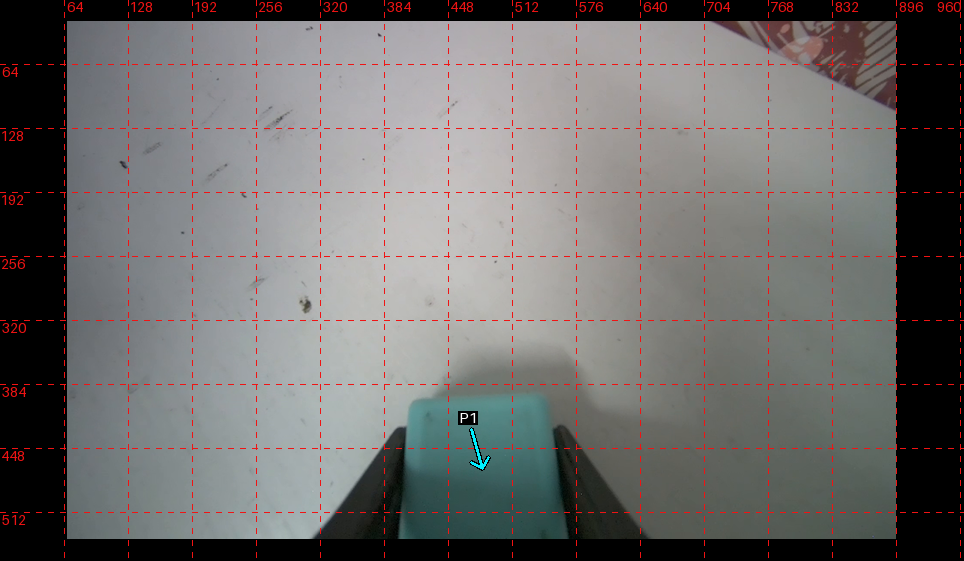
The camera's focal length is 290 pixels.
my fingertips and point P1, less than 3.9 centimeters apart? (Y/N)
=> Y
